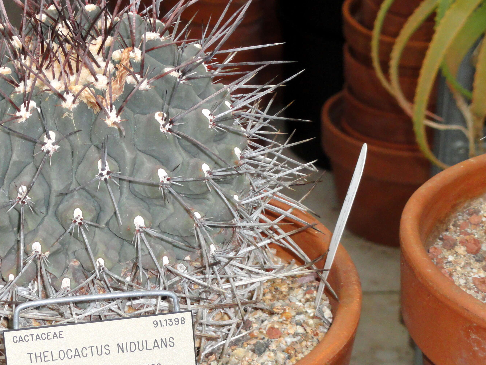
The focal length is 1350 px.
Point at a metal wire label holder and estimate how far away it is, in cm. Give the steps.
Pixel: (96, 299)
Edges: (13, 322), (179, 311)
Size in pixels = √((179 - 13)² + (322 - 311)²) = 166 px
True size ≈ 7.7 cm
Depth = focal length × true size / size in pixels = 1350 × 7.7 / 166 = 62.6 cm
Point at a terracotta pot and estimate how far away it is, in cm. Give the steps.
Pixel: (375, 179)
Edges: (328, 100), (397, 243)
Size in pixels = √((397 - 328)² + (243 - 100)²) = 159 px
True size ≈ 12.9 cm
Depth = focal length × true size / size in pixels = 1350 × 12.9 / 159 = 109.5 cm
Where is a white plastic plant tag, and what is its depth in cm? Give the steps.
Pixel: (99, 350)
Edges: (7, 361), (193, 340)
Size in pixels = √((193 - 7)² + (361 - 340)²) = 187 px
True size ≈ 8.6 cm
Depth = focal length × true size / size in pixels = 1350 × 8.6 / 187 = 62.1 cm
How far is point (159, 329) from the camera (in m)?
0.623
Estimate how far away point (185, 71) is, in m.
0.663
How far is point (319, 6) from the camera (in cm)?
118.3
